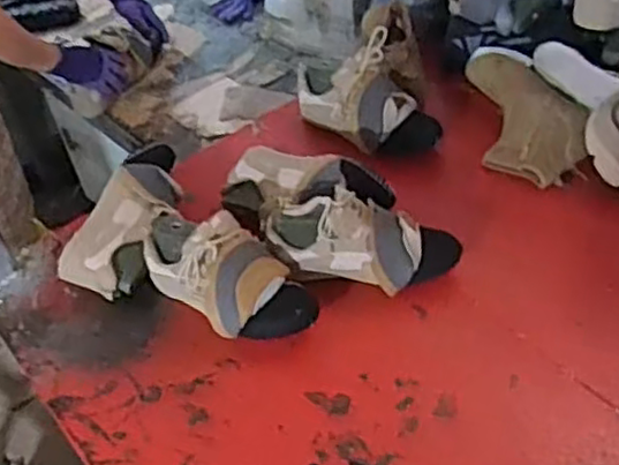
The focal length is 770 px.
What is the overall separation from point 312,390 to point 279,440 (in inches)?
3.10

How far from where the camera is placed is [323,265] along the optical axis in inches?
41.11

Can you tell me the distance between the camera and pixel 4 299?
3.703ft

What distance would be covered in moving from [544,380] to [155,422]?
485 mm

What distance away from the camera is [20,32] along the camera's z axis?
1.414 meters

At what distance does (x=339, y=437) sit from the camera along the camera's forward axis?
917 mm

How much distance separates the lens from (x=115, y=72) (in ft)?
5.294

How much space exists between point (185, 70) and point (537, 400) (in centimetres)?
113.5

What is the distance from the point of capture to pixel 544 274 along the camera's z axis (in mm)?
1045

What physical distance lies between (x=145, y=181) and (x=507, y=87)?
597 mm

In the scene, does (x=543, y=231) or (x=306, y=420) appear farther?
(x=543, y=231)

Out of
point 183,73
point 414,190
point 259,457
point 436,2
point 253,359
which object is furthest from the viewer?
point 183,73

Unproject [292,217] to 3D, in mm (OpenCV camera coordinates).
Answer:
(-23, -20, 1028)

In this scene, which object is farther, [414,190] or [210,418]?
[414,190]

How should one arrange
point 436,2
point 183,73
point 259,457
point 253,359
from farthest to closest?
point 183,73 > point 436,2 > point 253,359 > point 259,457

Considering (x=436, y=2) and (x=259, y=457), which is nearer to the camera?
(x=259, y=457)

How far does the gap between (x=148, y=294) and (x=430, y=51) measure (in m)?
0.731

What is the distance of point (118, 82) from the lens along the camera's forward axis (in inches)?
63.73

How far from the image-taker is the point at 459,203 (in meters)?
1.155

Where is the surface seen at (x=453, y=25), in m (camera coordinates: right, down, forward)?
(0.261, -0.373, 1.393)

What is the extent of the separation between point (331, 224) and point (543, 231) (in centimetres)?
32.5

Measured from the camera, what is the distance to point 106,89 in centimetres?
159.1

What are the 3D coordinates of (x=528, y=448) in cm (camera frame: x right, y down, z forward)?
(25.2, 24.8, 87.2)
